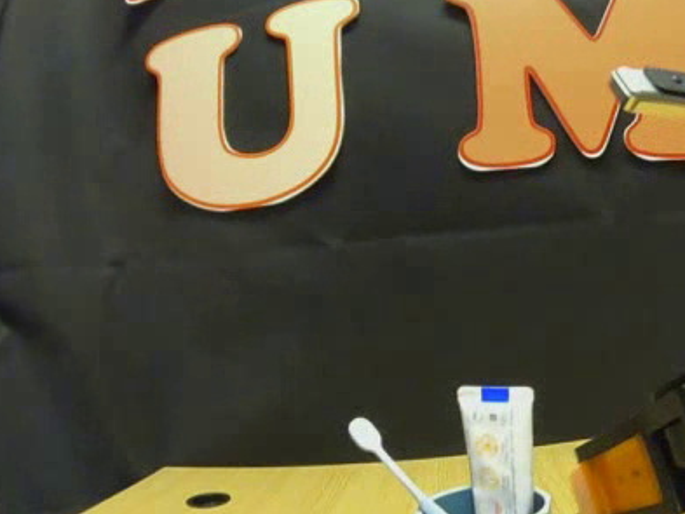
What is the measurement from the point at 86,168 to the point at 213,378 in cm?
41.5

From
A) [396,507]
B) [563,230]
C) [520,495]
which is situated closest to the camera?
[520,495]

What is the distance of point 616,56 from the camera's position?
0.653 metres

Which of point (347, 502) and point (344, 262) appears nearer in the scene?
point (347, 502)

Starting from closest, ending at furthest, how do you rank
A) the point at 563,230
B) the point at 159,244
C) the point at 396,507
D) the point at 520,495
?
the point at 520,495 < the point at 396,507 < the point at 563,230 < the point at 159,244

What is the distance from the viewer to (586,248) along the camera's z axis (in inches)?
26.53

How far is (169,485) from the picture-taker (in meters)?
0.698

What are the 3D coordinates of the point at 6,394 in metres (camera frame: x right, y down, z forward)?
(-0.500, 0.207, 0.680)

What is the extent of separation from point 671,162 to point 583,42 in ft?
0.741

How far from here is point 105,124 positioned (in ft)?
2.656

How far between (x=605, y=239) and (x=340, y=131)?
0.387 metres

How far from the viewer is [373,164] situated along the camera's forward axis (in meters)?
0.724

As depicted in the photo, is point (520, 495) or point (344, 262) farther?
point (344, 262)

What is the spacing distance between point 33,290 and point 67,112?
0.308 meters

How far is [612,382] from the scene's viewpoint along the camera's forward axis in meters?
0.670

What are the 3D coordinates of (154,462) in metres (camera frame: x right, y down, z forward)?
(-0.312, 0.354, 0.793)

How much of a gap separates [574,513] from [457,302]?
1.116 ft

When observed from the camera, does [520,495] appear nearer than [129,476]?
Yes

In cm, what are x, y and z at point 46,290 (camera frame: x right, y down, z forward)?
(-44.0, 4.5, 73.7)

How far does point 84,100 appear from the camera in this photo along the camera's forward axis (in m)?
0.799

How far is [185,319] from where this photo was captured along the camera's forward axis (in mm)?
779

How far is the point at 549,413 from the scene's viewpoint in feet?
2.267

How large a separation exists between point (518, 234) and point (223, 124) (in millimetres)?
442
